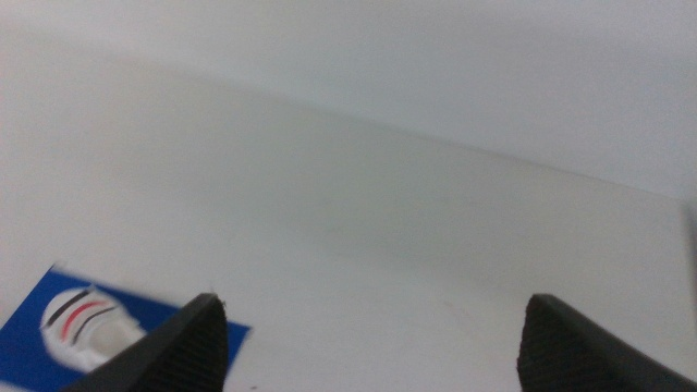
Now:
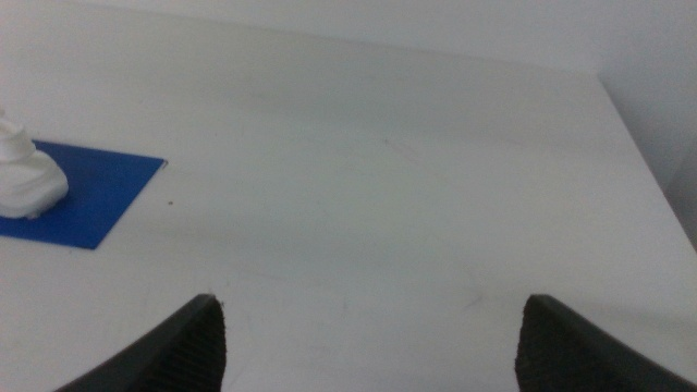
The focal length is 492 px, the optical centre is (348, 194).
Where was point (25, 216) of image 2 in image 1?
out of view
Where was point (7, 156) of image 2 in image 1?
hidden
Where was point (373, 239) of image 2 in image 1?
out of view
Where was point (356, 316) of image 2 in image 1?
out of view
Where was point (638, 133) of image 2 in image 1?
out of view
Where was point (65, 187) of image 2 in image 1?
hidden
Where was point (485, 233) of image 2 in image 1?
out of view
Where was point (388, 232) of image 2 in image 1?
out of view
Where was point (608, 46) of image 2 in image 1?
out of view
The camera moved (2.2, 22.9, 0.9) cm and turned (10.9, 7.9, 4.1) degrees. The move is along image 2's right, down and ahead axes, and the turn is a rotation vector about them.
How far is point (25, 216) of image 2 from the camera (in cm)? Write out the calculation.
Same point in image 1: out of view, so can't triangulate
Depth by eye ≈ 31.6 cm
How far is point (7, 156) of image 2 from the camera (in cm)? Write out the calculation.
Same point in image 1: hidden, so can't triangulate
Depth by eye ≈ 30.0 cm
